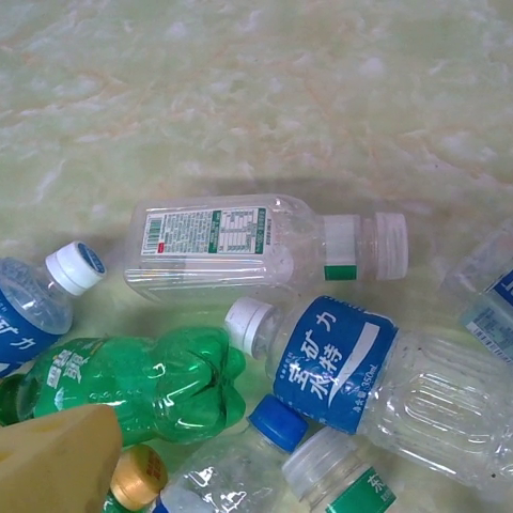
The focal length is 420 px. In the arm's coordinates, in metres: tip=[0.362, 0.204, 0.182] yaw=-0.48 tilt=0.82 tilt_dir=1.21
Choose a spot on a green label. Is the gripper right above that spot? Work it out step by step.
Green label: at (368, 496)
Where the gripper would land: (356, 421)
Offset right in the image: about 0.004 m
Offset up in the image: about -0.034 m
Image right, in the arm's axes = (cos(yaw), sin(yaw)) = (cos(-0.48), sin(-0.48)) = (0.887, -0.462)
Image up, in the arm's axes = (-sin(yaw), cos(yaw)) = (0.462, 0.887)
Move = offset right * image right + offset up * image up = 0.004 * (0.887, -0.462) + (-0.034) * (0.462, 0.887) = (-0.012, -0.032) m
New position = tip + move = (0.362, 0.204) + (-0.012, -0.032) = (0.350, 0.172) m
Distance to move = sqrt((-0.012)^2 + (-0.032)^2) = 0.034 m
Lined up (within 0.02 m)? 0.034 >= 0.02, so no
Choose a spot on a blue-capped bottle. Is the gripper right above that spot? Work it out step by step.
Blue-capped bottle: at (20, 298)
Where the gripper would land: (356, 421)
Offset right in the image: about -0.192 m
Offset up in the image: about 0.069 m
Image right, in the arm's axes = (cos(yaw), sin(yaw)) = (cos(-0.48), sin(-0.48)) = (0.887, -0.462)
Image up, in the arm's axes = (-sin(yaw), cos(yaw)) = (0.462, 0.887)
Move = offset right * image right + offset up * image up = -0.192 * (0.887, -0.462) + 0.069 * (0.462, 0.887) = (-0.138, 0.150) m
New position = tip + move = (0.362, 0.204) + (-0.138, 0.150) = (0.224, 0.354) m
Distance to move = sqrt((-0.138)^2 + 0.150^2) = 0.204 m
Lined up (within 0.02 m)? 0.204 >= 0.02, so no
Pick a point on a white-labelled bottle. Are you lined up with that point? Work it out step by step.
White-labelled bottle: at (236, 246)
Where the gripper would land: (356, 421)
Offset right in the image: about -0.060 m
Offset up in the image: about 0.091 m
Image right, in the arm's axes = (cos(yaw), sin(yaw)) = (cos(-0.48), sin(-0.48)) = (0.887, -0.462)
Image up, in the arm's axes = (-sin(yaw), cos(yaw)) = (0.462, 0.887)
Move = offset right * image right + offset up * image up = -0.060 * (0.887, -0.462) + 0.091 * (0.462, 0.887) = (-0.011, 0.108) m
New position = tip + move = (0.362, 0.204) + (-0.011, 0.108) = (0.351, 0.312) m
Distance to move = sqrt((-0.011)^2 + 0.108^2) = 0.109 m
Lined up (within 0.02 m)? 0.109 >= 0.02, so no
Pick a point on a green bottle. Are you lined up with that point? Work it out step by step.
Green bottle: at (168, 385)
Where the gripper would land: (356, 421)
Offset right in the image: about -0.092 m
Offset up in the image: about 0.019 m
Image right, in the arm's axes = (cos(yaw), sin(yaw)) = (cos(-0.48), sin(-0.48)) = (0.887, -0.462)
Image up, in the arm's axes = (-sin(yaw), cos(yaw)) = (0.462, 0.887)
Move = offset right * image right + offset up * image up = -0.092 * (0.887, -0.462) + 0.019 * (0.462, 0.887) = (-0.073, 0.059) m
New position = tip + move = (0.362, 0.204) + (-0.073, 0.059) = (0.289, 0.263) m
Distance to move = sqrt((-0.073)^2 + 0.059^2) = 0.094 m
Lined up (within 0.02 m)? 0.094 >= 0.02, so no
